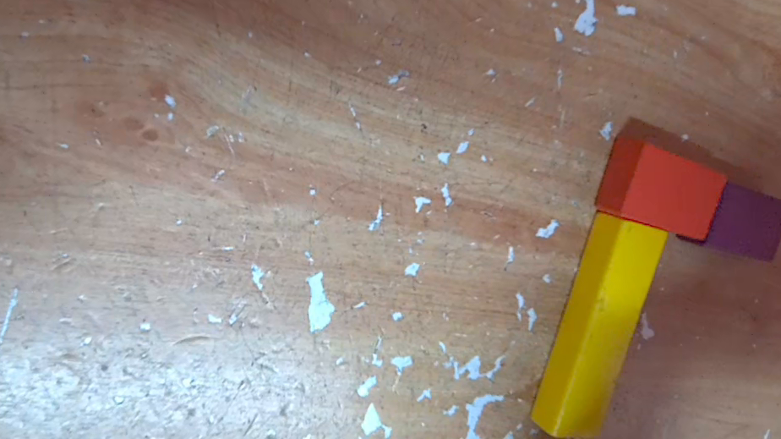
Query: If only the right half of the picture were kept, would the orange block at column 655, row 188 be cropped out?
(A) no (B) yes
Result: A
Query: If I flick the yellow bar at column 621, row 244 sideways toward whichever left-or-right border of the image is closest, does it go left or right?
(A) right (B) left
Result: A
Query: Which side should I shove the yellow bar from, left or right, so it slides out of the frame across the closer side edge?
(A) left (B) right
Result: A
